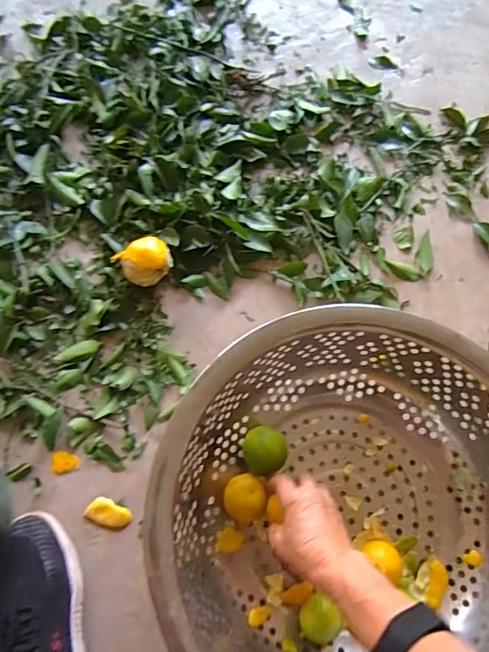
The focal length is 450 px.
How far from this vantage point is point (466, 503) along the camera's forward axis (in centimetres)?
54.3

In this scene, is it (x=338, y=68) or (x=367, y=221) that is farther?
(x=338, y=68)

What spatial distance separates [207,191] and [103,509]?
45.9 centimetres

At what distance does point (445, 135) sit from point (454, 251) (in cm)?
22.4

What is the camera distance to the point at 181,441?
0.455m

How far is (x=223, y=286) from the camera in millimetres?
648

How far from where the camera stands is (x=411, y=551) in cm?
53.7

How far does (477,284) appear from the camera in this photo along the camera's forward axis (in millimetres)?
666

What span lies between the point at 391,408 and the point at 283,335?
0.669 feet

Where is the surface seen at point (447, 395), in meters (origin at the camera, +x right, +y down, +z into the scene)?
(0.245, 0.084, 0.542)

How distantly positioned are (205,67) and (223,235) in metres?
0.325

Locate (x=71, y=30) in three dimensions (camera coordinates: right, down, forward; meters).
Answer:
(-0.308, -0.524, 0.801)

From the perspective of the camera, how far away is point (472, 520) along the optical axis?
21.06 inches

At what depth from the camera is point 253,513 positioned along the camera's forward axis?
51.2 cm

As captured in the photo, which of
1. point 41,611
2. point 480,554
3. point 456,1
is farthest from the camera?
point 456,1

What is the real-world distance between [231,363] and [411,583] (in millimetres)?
331

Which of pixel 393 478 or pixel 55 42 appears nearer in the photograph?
pixel 393 478

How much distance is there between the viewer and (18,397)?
57.4cm

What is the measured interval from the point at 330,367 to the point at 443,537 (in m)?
0.242

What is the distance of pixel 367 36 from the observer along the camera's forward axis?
0.843m

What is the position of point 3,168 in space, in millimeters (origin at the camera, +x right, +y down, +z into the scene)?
(-368, -241, 689)

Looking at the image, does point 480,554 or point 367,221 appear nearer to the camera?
point 480,554

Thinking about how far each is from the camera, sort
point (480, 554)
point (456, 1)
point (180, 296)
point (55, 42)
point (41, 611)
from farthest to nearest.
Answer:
1. point (456, 1)
2. point (55, 42)
3. point (180, 296)
4. point (480, 554)
5. point (41, 611)
